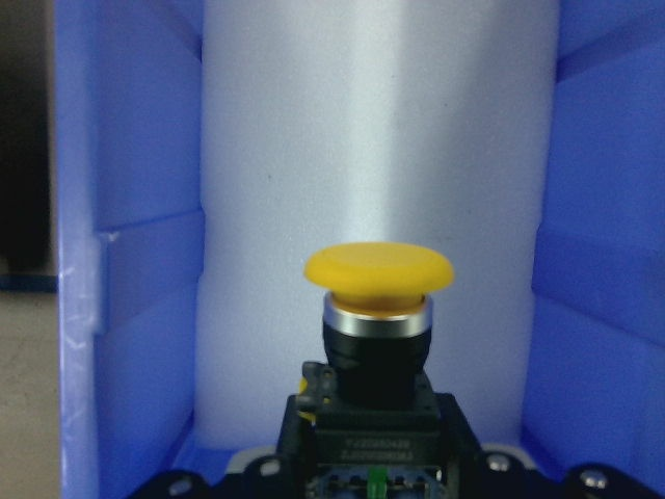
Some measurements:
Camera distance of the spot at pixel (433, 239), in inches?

9.9 inches

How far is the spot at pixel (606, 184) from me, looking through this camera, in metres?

0.208 metres

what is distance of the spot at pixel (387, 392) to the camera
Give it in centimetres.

12.8 centimetres

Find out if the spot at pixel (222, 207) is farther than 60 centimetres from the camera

nope

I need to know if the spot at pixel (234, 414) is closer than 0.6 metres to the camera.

yep

